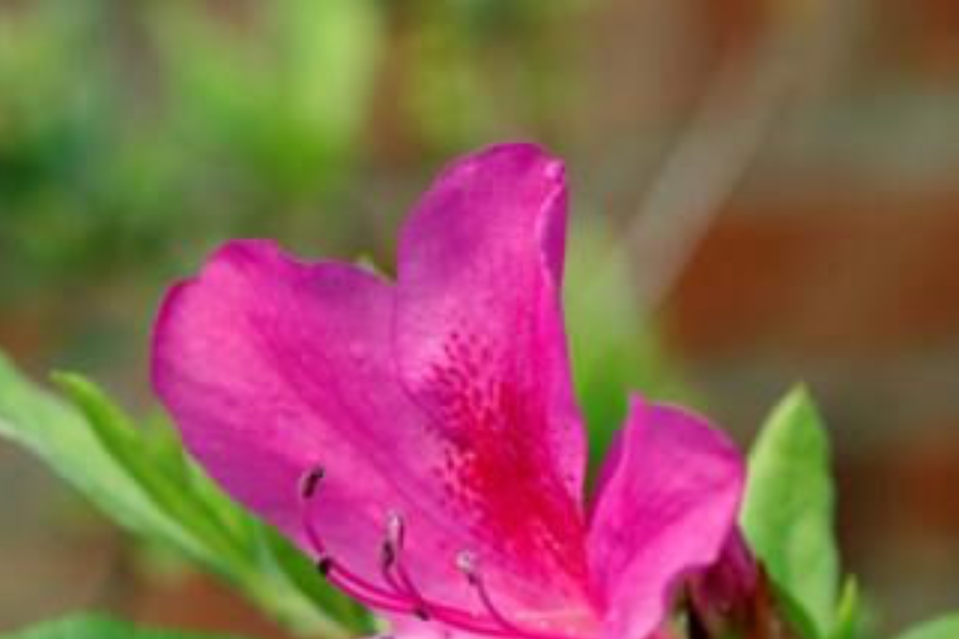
Question: how far is it the azalea blossom near 446,568 to the pink petal near 497,356
Report lengths in centimetres.
Answer: It's about 2.4cm.

